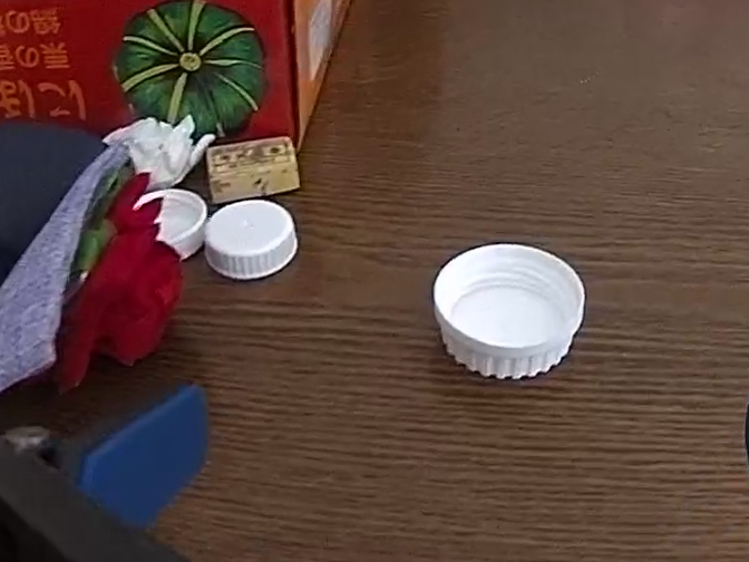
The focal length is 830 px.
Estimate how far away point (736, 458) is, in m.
0.203
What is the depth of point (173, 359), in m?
0.225
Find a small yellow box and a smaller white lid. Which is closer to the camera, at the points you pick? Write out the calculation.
Small yellow box: pixel (253, 168), depth ≈ 28.4 cm
Smaller white lid: pixel (251, 241), depth ≈ 25.5 cm
Comparison: 25.5 < 28.4
Closer to the camera: smaller white lid
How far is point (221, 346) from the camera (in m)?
0.231
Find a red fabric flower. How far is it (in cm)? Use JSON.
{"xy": [128, 278], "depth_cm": 19.7}
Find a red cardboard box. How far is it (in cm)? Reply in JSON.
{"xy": [212, 55], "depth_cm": 28.4}
